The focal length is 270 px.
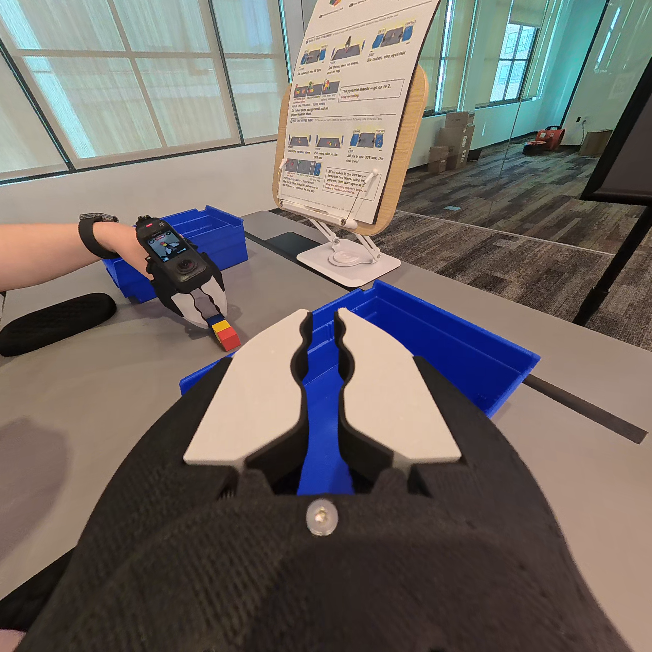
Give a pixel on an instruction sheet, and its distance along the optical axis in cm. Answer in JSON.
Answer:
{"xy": [352, 123], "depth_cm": 45.1}

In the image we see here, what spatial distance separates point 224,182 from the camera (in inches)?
116.11

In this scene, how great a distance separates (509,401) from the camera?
33.9cm

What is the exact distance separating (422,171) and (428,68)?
1.378m

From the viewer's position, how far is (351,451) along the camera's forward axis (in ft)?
0.239

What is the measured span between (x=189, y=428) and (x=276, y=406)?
2.3cm

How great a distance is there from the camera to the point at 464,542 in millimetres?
47

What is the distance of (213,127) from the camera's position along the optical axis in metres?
2.746

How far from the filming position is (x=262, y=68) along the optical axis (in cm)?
280.0

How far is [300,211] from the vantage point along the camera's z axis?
552 millimetres

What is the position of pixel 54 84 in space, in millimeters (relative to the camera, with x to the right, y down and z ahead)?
(-1993, -1773, 2008)

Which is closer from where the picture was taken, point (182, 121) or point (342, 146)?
point (342, 146)

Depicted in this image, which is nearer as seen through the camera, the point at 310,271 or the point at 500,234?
the point at 310,271

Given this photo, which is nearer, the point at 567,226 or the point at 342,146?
the point at 342,146

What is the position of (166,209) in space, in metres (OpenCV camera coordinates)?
(-1.575, -1.158, 2.708)

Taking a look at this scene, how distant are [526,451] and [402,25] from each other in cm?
57.0

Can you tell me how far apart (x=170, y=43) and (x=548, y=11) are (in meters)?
6.464

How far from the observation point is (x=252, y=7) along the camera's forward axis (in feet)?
8.314

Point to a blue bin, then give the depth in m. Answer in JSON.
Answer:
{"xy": [458, 352], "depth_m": 0.322}
